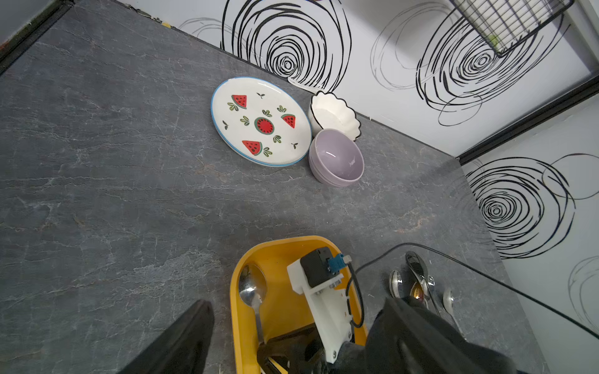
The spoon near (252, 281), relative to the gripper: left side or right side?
left
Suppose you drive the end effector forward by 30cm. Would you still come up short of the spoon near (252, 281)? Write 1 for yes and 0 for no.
0
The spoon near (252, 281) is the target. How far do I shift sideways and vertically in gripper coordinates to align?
left by 6.2cm / down by 14.9cm
